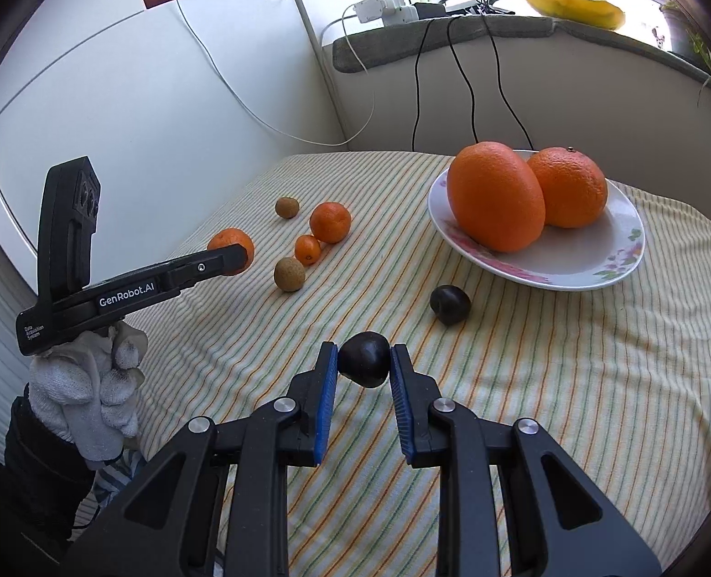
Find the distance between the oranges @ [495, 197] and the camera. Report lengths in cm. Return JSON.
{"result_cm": 14.2}
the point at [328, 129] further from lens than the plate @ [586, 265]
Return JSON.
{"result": true}
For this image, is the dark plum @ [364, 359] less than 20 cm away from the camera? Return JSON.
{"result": true}
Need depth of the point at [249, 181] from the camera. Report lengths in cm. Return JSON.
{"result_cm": 44.2}
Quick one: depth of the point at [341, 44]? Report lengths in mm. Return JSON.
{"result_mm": 386}
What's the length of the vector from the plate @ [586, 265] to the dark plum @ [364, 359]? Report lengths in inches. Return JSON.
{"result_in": 6.1}
